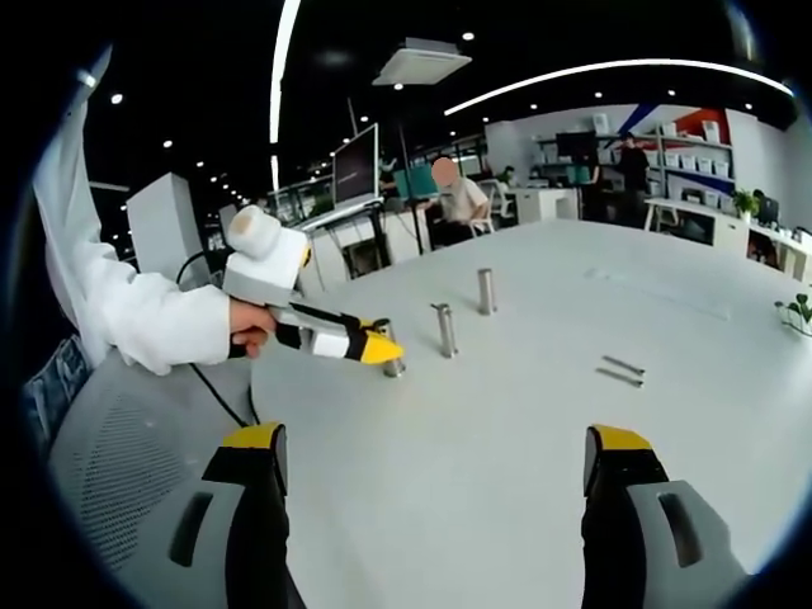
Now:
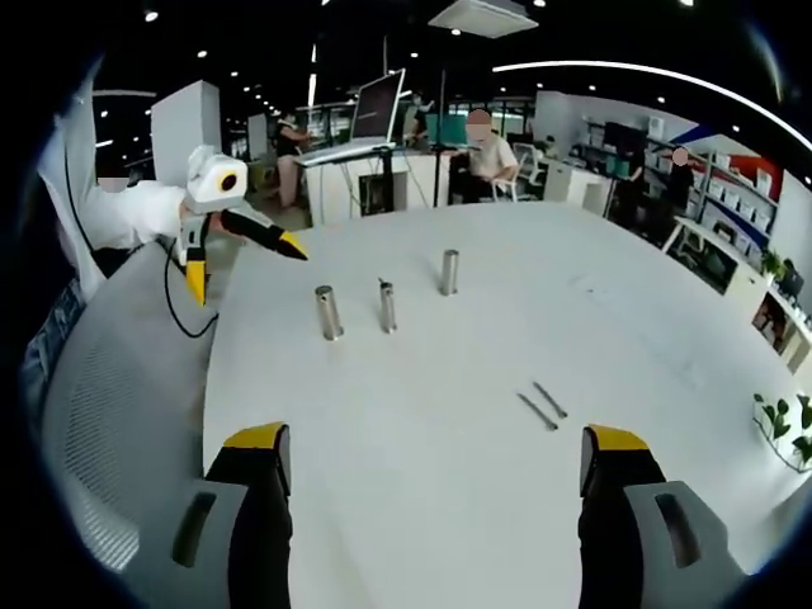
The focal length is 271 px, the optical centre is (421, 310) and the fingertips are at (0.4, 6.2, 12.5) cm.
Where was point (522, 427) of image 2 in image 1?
[614, 393]
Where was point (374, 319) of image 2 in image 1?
[431, 348]
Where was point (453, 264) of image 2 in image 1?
[489, 282]
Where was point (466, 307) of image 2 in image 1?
[510, 319]
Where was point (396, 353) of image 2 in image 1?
[468, 371]
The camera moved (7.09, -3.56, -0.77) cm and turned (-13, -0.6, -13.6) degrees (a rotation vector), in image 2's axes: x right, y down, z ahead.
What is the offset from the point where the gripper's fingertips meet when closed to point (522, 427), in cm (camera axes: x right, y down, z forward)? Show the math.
Same point in image 1: (614, 393)
Lens distortion: too large to triangulate
Estimated depth ≈ 21.8 cm
Right of the camera ≈ 9.2 cm
Down from the camera ≈ 10.6 cm
Offset = (right, down, depth) − fingertips = (9.2, 10.6, 21.8) − (0.4, 6.2, 12.5) = (8.8, 4.4, 9.3) cm
If I closed now, would that point be between the fingertips? no
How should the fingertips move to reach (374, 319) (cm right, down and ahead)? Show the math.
Same point in image 1: (431, 348)
Lens distortion: small
With the camera's turn undone = (431, 348) rotated by (13, 0.6, 13.6) degrees = (432, 288)
Parallax in x = 432 − 374 = 58 px
Pixels from centre = 432 − 421 = 11 px
Depth = (focal length × move right − pixels from centre × move ahead) ÷ parallax = (271 × 7.09 − 11 × (-0.77)) ÷ 58 = (1921.39 − (-8.47)) ÷ 58 = 1929.86 ÷ 58 = 33.3 cm
Right of the camera = (x − centre x) × depth ÷ focal length = (374 − 421) × 33.3 ÷ 271 = -5.8 cm
Down from the camera = (y − centre y) × depth ÷ focal length = (319 − 310) × 33.3 ÷ 271 = 1.1 cm
Offset = (right, down, depth) − fingertips = (-5.8, 1.1, 33.3) − (0.4, 6.2, 12.5) = (-6.2, -5.1, 20.8) cm
If I closed now, would that point be between the fingertips? no
